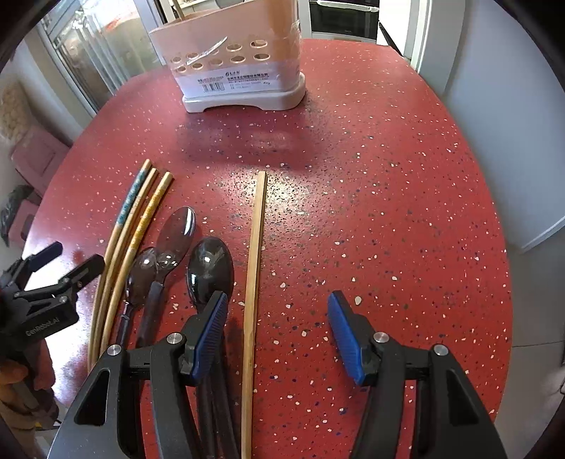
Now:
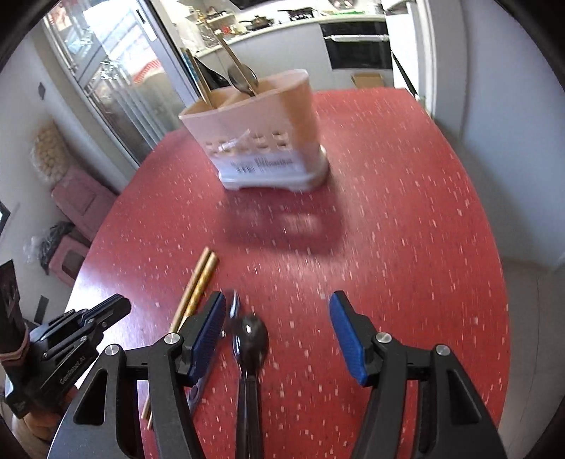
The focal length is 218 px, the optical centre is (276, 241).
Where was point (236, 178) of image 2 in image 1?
[202, 98]
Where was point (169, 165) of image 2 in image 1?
[130, 103]
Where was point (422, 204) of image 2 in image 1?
[409, 135]
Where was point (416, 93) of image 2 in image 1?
[401, 54]
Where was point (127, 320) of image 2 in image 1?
[71, 267]
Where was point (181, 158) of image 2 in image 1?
[143, 95]
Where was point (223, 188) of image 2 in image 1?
[186, 112]
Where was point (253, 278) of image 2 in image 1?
[213, 196]
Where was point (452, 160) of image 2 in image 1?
[438, 108]
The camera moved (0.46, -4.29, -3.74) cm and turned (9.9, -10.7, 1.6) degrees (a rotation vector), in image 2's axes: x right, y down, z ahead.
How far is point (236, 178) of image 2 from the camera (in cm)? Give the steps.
Same point in image 1: (202, 98)
Lens distortion: too large to triangulate
Depth by eye ≈ 28.5 cm
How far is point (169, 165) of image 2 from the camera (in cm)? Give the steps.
Same point in image 1: (130, 103)
Lens distortion: too large to triangulate
Depth by eye ≈ 44.6 cm
